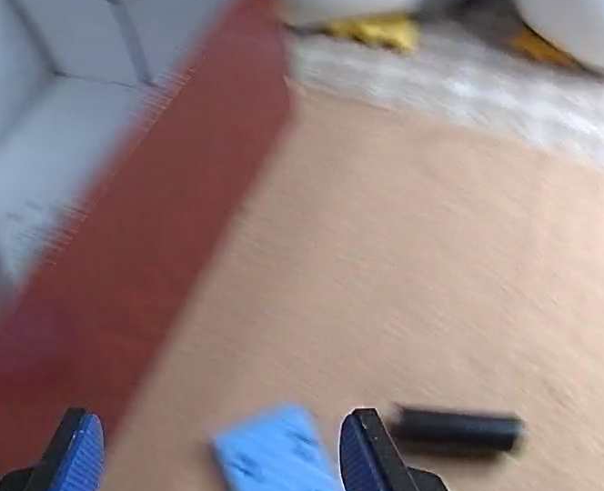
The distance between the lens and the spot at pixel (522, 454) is 8.2 inches.
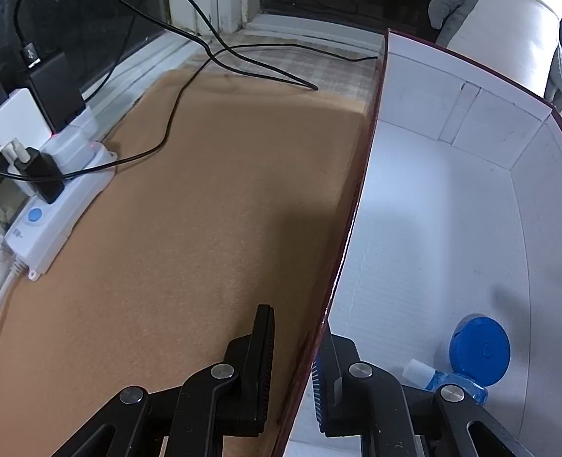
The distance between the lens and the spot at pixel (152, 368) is 6.2 inches.
